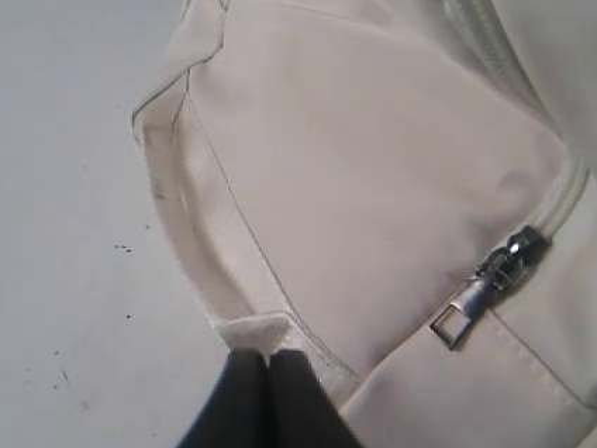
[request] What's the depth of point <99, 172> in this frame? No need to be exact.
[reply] approx. 0.35 meters
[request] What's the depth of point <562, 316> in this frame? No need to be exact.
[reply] approx. 0.19 meters
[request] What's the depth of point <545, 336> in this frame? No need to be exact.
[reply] approx. 0.19 meters
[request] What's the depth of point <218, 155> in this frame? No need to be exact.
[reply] approx. 0.30 meters
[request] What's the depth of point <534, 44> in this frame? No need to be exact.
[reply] approx. 0.14 meters
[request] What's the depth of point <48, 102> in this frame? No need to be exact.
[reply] approx. 0.40 meters
